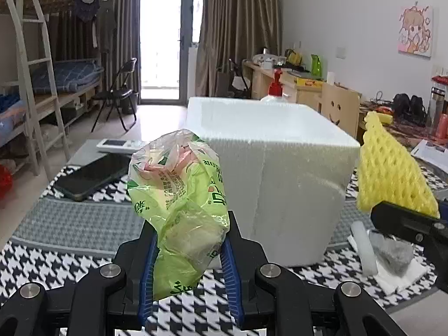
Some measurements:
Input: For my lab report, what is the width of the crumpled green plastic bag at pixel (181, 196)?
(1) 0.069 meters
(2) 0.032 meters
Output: 2
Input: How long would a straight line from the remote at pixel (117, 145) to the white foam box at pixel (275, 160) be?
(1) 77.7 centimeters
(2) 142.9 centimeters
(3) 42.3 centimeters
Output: 3
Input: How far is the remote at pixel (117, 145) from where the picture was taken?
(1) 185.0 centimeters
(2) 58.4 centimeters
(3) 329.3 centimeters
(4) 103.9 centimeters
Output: 2
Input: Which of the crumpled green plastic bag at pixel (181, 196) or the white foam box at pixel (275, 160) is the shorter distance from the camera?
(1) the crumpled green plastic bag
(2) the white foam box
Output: 1
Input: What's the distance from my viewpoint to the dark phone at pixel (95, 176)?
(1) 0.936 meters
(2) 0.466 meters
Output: 2
